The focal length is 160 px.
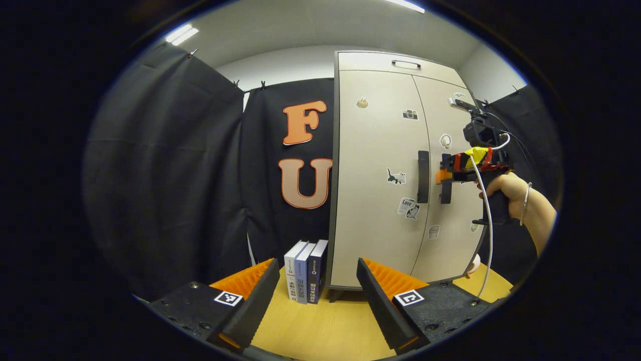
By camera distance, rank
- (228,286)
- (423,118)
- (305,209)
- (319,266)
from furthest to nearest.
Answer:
(305,209) → (319,266) → (423,118) → (228,286)

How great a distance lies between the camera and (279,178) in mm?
961

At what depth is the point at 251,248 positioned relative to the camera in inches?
38.39

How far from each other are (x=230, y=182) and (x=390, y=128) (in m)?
0.873

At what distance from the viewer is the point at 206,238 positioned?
2.104 ft

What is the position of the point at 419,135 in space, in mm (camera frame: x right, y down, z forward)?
(283, -151, 370)

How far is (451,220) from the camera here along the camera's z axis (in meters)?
0.347

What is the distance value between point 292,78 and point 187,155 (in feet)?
3.061

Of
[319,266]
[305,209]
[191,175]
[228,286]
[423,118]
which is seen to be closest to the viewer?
[228,286]

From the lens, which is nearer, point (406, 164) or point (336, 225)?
point (406, 164)

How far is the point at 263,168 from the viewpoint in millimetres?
968

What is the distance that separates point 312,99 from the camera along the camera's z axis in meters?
0.889

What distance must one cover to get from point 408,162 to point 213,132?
2.910 ft

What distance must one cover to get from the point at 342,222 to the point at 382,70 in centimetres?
57.8

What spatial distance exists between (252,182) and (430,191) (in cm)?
93.3

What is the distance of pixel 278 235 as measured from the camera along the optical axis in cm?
99.3

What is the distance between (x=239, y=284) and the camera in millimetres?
86

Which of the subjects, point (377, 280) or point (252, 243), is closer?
point (377, 280)

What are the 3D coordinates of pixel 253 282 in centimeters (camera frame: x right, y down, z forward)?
(-5.1, 8.8, 9.6)

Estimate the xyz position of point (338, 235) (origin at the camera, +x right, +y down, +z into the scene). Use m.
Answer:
(0.056, 0.172, 0.432)

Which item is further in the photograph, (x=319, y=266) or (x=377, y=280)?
(x=319, y=266)

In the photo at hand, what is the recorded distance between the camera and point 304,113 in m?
0.899

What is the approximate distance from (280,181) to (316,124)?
44.7cm
